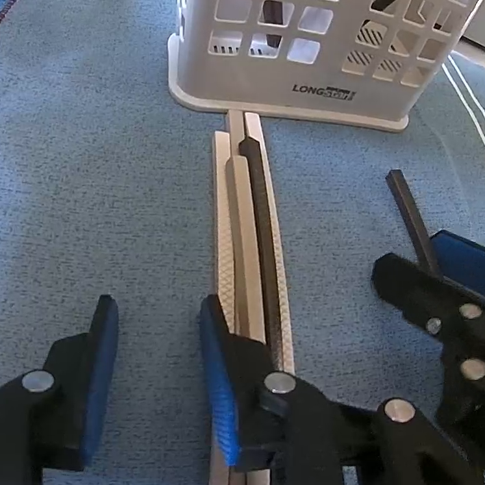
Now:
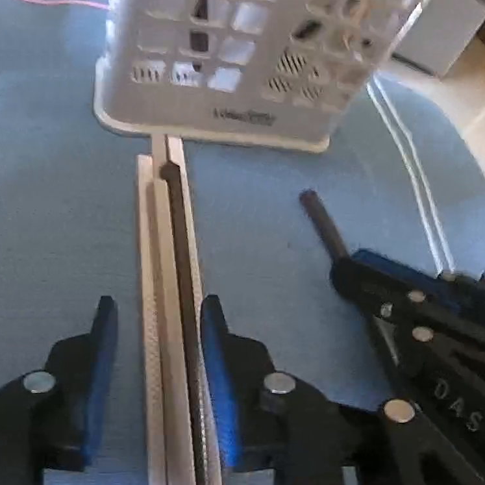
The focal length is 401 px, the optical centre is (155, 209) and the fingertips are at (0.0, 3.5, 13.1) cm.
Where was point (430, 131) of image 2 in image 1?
out of view
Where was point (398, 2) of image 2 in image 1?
out of view
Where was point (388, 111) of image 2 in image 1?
[464, 89]
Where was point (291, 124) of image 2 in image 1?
[371, 100]
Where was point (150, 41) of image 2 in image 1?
[225, 11]
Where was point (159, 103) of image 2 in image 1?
[236, 77]
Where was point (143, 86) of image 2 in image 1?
[220, 59]
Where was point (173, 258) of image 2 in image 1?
[253, 238]
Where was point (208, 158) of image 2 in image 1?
[286, 135]
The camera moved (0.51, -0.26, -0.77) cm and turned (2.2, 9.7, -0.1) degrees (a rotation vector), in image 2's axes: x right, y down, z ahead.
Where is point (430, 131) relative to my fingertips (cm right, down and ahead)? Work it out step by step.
Same point in image 1: out of view, so can't triangulate
Depth by eye ≈ 24.9 cm
Right of the camera ≈ 21.0 cm
Down from the camera ≈ -6.0 cm
From the fingertips = (right, down, depth) - fingertips = (21.0, -6.0, 24.9) - (0.0, 3.5, 13.1) = (21.0, -9.5, 11.8) cm
Between the fingers? no
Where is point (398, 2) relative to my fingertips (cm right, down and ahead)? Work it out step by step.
Same point in image 1: out of view, so can't triangulate
Depth by eye ≈ 13.1 cm
Right of the camera ≈ 10.4 cm
Down from the camera ≈ -8.8 cm
From the fingertips = (right, down, depth) - fingertips = (10.4, -8.8, 13.1) - (0.0, 3.5, 13.1) = (10.4, -12.3, 0.0) cm
Between the fingers? no
